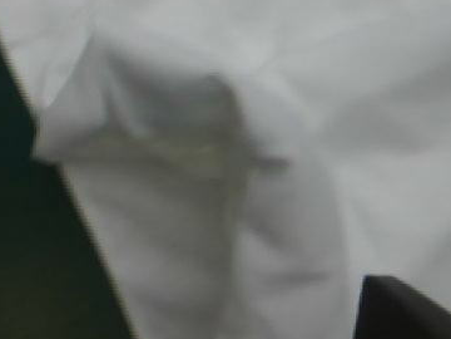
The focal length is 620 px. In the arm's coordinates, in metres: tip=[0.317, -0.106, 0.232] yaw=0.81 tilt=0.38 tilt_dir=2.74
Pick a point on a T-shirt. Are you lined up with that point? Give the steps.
T-shirt: at (311, 74)
Where the gripper would land: (196, 223)
Gap right in the image ≈ 0.052 m
Gap up in the image ≈ 0.063 m
Image right, in the arm's axes = (cos(yaw), sin(yaw)) = (cos(0.81), sin(0.81)) = (0.689, 0.724)
Image up, in the arm's axes = (-sin(yaw), cos(yaw)) = (-0.724, 0.689)
Move = gap right × image right + gap up × image up = 0.052 × (0.689, 0.724) + 0.063 × (-0.724, 0.689) = (-0.010, 0.081) m
Goal = tip + move = (0.317, -0.106) + (-0.010, 0.081) = (0.307, -0.025) m
Distance to move = √((-0.010)² + 0.081²) = 0.082 m
Lined up (within 0.02 m)? 0.082 ≥ 0.02, so no
